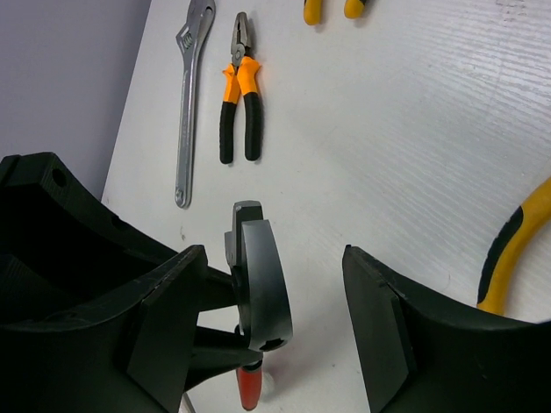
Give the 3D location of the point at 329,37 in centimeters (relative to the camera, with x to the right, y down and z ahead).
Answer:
(4.1, -12.7, 25.8)

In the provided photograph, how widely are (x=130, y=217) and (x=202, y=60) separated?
10.58 inches

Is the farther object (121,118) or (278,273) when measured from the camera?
(121,118)

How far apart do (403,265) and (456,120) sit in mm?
89

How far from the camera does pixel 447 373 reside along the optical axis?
0.058 meters

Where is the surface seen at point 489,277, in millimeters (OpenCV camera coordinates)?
(102, 34, 165)

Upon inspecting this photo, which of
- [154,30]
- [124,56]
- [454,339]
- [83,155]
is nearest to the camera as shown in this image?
[454,339]

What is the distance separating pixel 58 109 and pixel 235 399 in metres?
0.512

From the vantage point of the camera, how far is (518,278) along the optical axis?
0.167m

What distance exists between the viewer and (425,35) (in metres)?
0.205

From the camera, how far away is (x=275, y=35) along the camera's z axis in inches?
11.84

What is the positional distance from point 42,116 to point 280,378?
1.761ft

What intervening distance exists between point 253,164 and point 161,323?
0.768 ft

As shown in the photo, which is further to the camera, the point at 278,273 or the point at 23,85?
the point at 23,85

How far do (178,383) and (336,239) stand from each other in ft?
0.524

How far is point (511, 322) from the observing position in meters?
0.068

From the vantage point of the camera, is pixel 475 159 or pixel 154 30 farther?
pixel 154 30

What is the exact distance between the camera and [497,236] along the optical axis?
0.544 ft

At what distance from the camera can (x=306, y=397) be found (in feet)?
0.856

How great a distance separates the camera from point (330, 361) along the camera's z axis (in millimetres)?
247

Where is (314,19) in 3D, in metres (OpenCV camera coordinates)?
(0.029, -0.140, 0.257)

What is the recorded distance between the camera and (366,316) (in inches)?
4.33

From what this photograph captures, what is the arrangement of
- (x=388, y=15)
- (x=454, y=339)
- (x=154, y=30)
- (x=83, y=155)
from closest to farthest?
(x=454, y=339) → (x=388, y=15) → (x=154, y=30) → (x=83, y=155)
